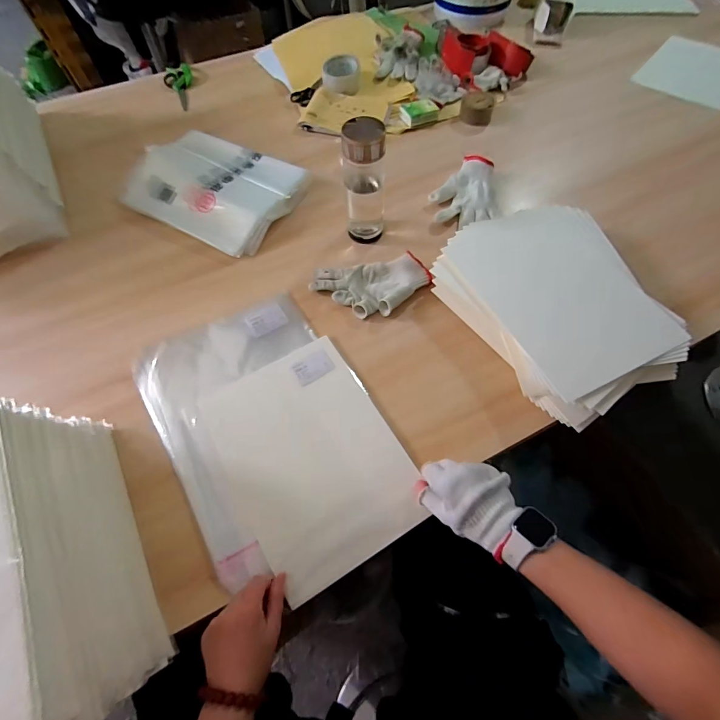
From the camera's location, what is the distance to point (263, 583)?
0.41 metres

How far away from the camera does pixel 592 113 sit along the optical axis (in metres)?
0.79

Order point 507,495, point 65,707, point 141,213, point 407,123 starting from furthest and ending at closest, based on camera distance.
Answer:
1. point 407,123
2. point 141,213
3. point 507,495
4. point 65,707

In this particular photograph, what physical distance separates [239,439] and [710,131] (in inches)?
41.66

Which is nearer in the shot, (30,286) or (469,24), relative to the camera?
(30,286)

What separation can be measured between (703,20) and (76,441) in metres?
1.66

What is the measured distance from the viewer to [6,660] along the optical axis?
27.1cm

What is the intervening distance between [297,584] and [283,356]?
29.8 cm

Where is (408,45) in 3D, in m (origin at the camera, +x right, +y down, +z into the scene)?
(0.119, -0.765, 0.920)

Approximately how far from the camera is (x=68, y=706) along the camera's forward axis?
27.8 centimetres

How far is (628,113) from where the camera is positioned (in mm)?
780

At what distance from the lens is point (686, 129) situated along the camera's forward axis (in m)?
0.76

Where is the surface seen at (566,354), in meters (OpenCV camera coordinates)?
(0.356, -0.009, 0.654)

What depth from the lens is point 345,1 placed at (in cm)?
113.9

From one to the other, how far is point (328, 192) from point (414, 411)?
44.9cm

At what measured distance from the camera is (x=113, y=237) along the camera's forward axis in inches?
27.08

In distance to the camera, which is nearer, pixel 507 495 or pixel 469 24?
pixel 507 495

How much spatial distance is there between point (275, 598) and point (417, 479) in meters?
0.21

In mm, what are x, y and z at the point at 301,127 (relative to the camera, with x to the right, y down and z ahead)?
(-128, -508, 828)

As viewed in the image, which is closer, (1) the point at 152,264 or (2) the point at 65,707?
(2) the point at 65,707

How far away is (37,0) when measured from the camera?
63.28 inches

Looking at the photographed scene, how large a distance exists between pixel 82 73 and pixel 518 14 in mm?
2061

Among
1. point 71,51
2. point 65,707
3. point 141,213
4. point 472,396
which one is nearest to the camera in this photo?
point 65,707
